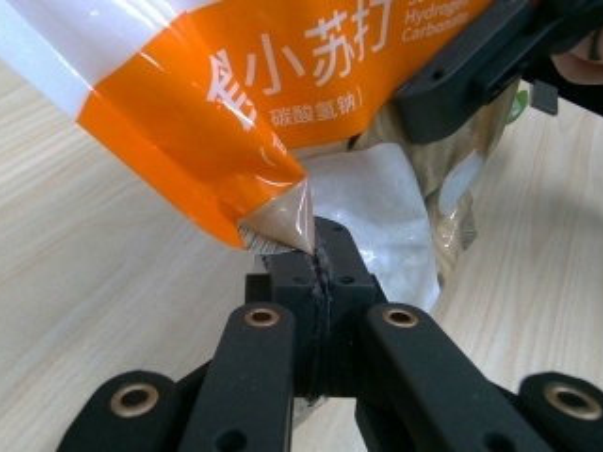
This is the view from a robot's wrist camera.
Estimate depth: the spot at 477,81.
Roughly 10.8 centimetres from the viewpoint.
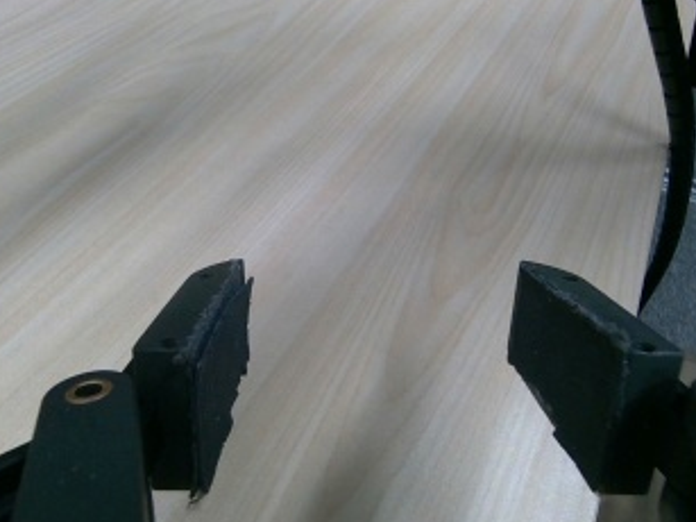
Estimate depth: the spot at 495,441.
Roughly 15.5 centimetres from the viewpoint.
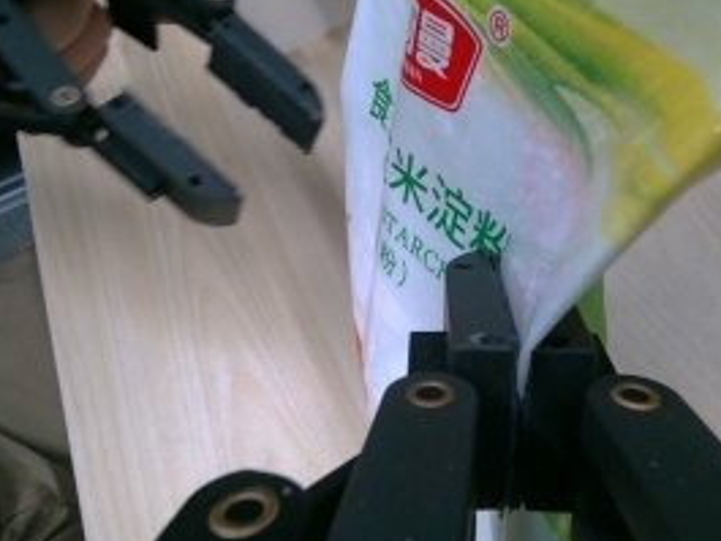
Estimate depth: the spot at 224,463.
Roughly 22.5 centimetres from the viewpoint.
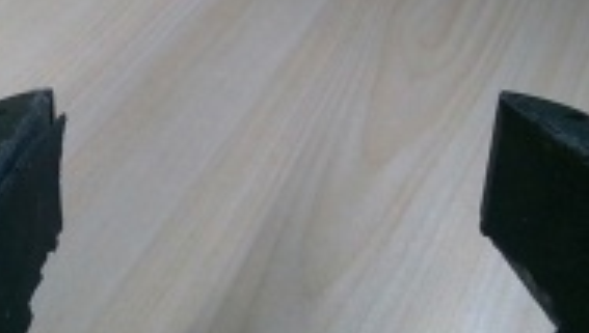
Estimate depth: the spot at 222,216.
Roughly 17.3 centimetres from the viewpoint.
